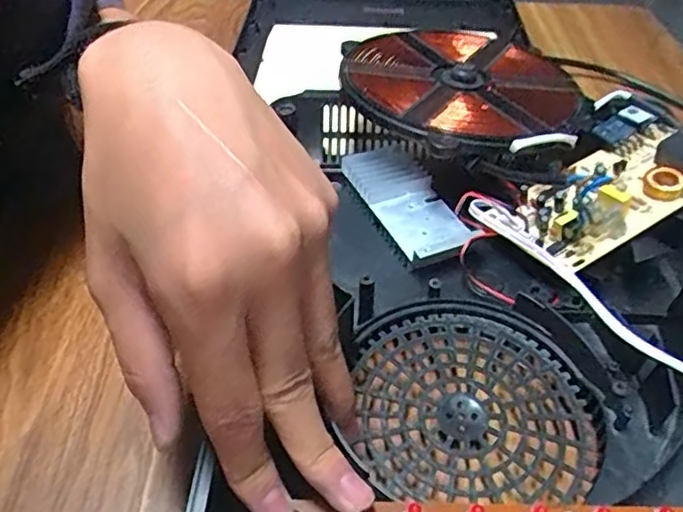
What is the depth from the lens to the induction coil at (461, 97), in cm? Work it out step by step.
Edge pixels: (342, 86), (580, 94)
Real span parallel to the image plane ≈ 16.0 cm
Apparent span = √((580 − 342)² + (94 − 86)²) = 238 px
Focal length ≈ 600 px
Depth = focal length × real span / apparent span = 600 × 16.0 / 238 = 40.3 cm
